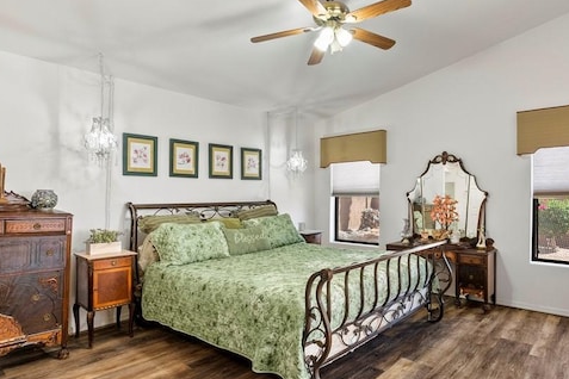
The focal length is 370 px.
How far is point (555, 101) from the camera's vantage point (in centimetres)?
388

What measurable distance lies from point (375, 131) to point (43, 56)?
3976 mm

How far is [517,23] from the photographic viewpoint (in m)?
3.87

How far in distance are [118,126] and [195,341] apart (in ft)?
7.71

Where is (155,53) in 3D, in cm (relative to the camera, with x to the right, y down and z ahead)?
(-120, -128, 365)

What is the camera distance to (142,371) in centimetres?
293

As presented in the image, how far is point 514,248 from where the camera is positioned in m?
4.17

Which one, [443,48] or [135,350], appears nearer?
[135,350]

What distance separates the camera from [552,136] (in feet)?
12.6

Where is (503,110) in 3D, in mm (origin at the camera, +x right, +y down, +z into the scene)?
(2611, -941, 4247)

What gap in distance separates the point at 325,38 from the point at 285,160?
3133 millimetres

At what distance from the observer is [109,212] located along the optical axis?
4.06m

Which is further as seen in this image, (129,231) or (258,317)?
(129,231)

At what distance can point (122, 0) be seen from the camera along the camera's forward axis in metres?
2.84

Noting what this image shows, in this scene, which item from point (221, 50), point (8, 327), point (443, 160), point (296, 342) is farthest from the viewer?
point (443, 160)

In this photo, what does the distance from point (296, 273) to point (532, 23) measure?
373cm

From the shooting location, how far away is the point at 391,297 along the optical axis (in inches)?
120

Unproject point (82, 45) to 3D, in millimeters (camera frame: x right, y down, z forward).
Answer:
(-1737, -1247, 3430)

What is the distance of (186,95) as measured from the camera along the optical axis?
470 centimetres

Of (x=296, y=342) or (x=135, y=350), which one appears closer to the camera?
(x=296, y=342)

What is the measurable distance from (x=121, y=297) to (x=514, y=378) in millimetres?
3356

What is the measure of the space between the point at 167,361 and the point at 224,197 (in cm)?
240

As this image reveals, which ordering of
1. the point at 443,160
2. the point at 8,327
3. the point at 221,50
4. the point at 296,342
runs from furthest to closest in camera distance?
1. the point at 443,160
2. the point at 221,50
3. the point at 8,327
4. the point at 296,342
